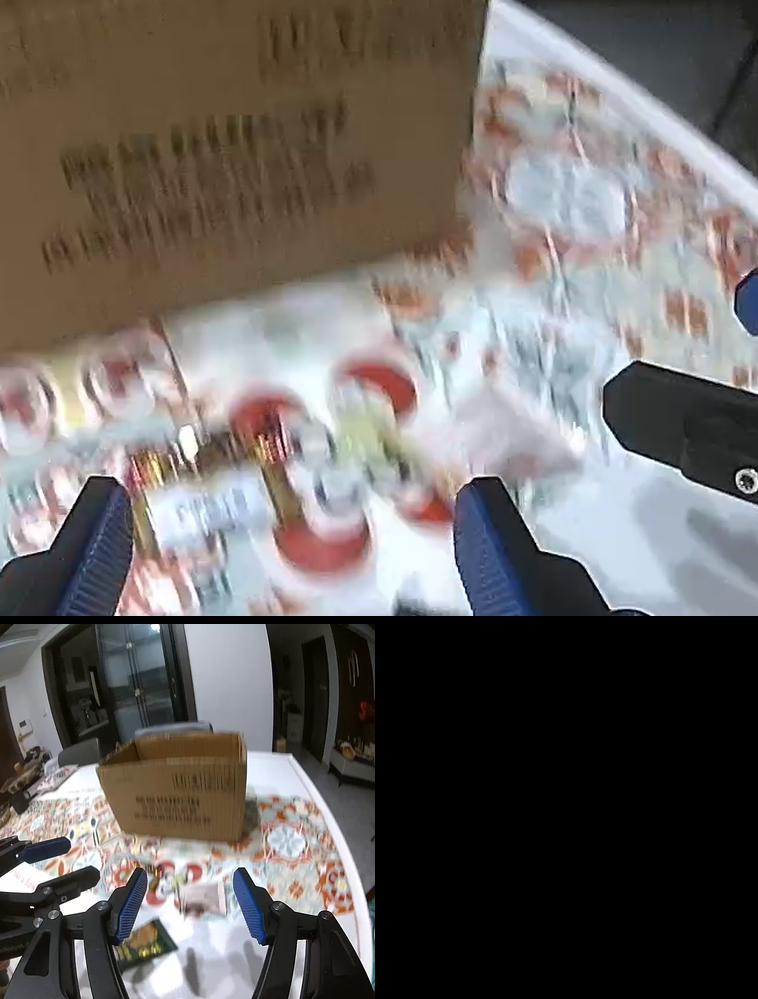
How far from the camera would you say the open cardboard box @ (162,100) is?
(A) 42.9 cm
(B) 21.8 cm
=> (B)
Looking at this photo, is the spot at (655,72) or the spot at (626,84) farther from where the picture was taken?
(A) the spot at (655,72)
(B) the spot at (626,84)
=> (A)
Tell me whether the spot at (199,512) is closer to the camera than the spot at (477,237).
(A) No
(B) Yes
=> (B)
